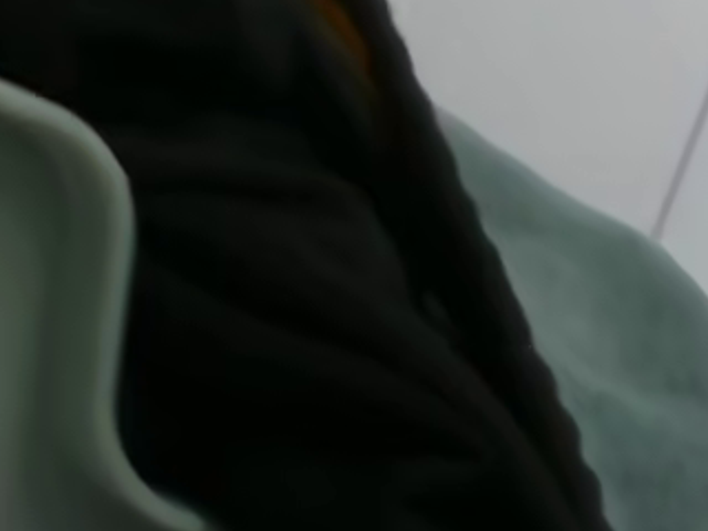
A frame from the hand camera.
### From the camera, how far is point (x=122, y=417)? A rough figure will do.
14 centimeters

### Depth reading at point (x=204, y=34)? A rough figure will do.
16 centimeters

### Compared with point (x=346, y=372), is point (x=450, y=308) farther from the camera?
yes

### what is distance of point (x=487, y=432) to the camera
A rough figure will do.
15 centimeters

### I'm wondering how far point (x=138, y=149) is from point (x=204, y=34). A rough figure will do.
2 centimeters

### depth of point (x=242, y=290)
A rough figure will do.
14 centimeters

### Depth of point (x=138, y=149) from the viewer? A rough figure will do.
14 centimeters

